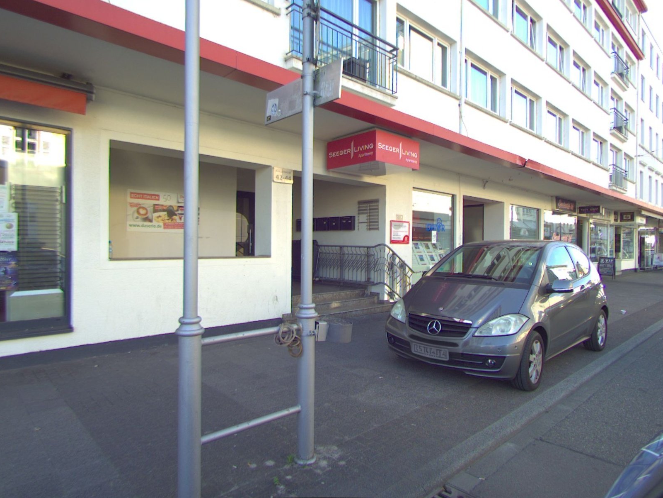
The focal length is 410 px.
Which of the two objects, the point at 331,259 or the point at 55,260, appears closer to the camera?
the point at 55,260

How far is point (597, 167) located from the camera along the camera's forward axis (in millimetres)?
19667

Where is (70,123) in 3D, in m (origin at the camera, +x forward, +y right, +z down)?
(4.93, -3.17, -1.46)

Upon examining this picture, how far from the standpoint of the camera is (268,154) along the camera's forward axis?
273 inches

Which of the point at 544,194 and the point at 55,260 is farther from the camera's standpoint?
the point at 544,194

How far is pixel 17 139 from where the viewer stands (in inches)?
354

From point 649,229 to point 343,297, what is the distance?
3208 centimetres

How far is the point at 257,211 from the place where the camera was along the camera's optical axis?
7290 mm

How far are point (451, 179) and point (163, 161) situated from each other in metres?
7.05

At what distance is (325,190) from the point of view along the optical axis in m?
10.5

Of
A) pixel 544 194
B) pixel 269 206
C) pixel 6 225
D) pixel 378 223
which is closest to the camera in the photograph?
pixel 6 225

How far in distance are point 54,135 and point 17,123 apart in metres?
1.11

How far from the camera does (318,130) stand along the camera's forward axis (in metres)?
2.80

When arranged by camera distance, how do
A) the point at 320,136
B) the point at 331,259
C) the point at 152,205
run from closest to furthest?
1. the point at 320,136
2. the point at 152,205
3. the point at 331,259

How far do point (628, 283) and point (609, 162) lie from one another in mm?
7871

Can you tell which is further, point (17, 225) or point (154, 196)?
point (154, 196)

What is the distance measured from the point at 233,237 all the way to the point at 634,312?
9118mm

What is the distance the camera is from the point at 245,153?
6586mm

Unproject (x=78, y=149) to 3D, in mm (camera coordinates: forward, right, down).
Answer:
(4941, -3088, -1164)

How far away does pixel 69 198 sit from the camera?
16.3ft

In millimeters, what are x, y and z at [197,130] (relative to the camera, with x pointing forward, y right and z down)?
(2230, -732, -620)

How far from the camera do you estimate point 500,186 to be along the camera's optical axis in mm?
12852

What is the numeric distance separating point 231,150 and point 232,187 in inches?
88.8
